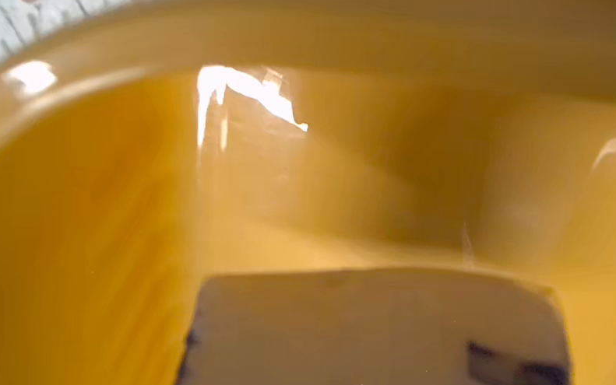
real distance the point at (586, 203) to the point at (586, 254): 1.6 centimeters
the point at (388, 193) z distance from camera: 12.9 centimeters
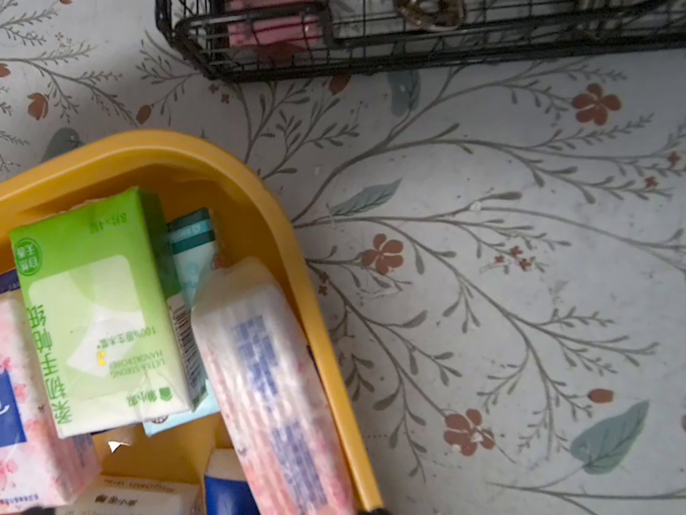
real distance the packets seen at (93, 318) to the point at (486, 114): 17.0 centimeters
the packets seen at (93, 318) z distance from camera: 15.4 centimeters
